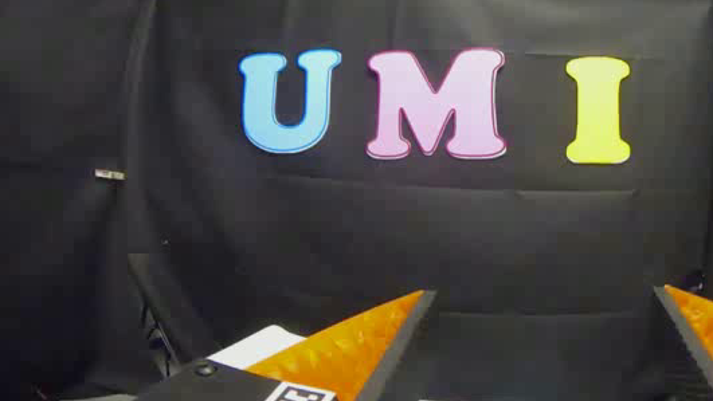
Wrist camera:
In terms of distance to the camera, between the point at (219, 234) and the point at (489, 364) the larger belongs to the point at (219, 234).
Measured in 3D, the distance from the point at (224, 271) to the point at (516, 236) is 95.8 cm.
The depth of the point at (545, 121) is 98.9 cm.
The distance from the camera to the point at (224, 271) is 141.1 cm.
